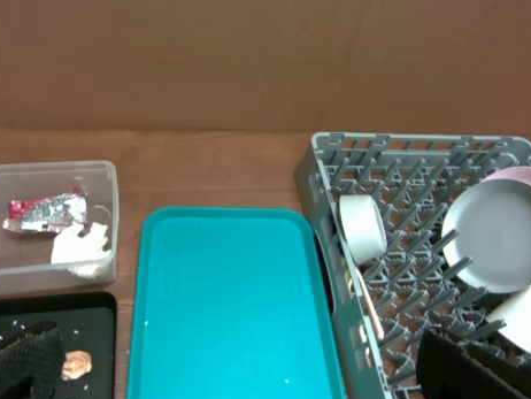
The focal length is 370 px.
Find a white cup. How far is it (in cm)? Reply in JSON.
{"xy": [361, 220], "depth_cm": 56.9}
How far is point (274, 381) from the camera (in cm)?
53.9
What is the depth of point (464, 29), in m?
0.69
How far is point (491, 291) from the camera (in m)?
0.58
